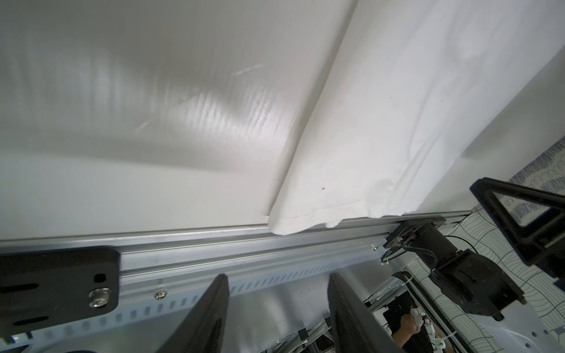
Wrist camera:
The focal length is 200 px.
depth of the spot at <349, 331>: 7.1 cm
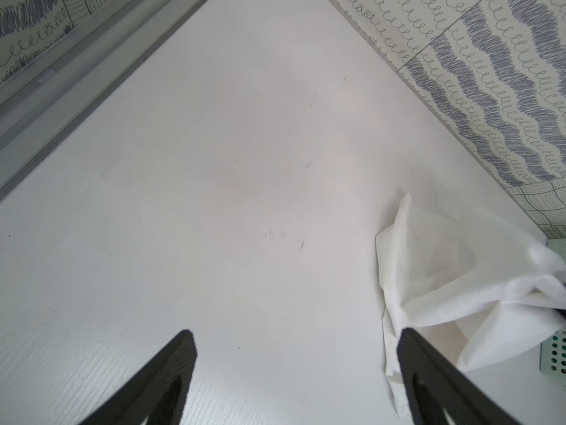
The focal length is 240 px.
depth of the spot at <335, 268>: 33.7 cm
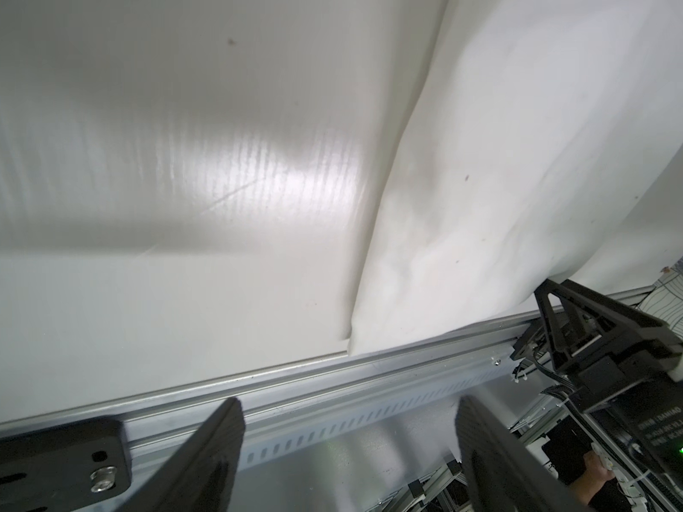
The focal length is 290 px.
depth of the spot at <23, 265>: 10.1 cm
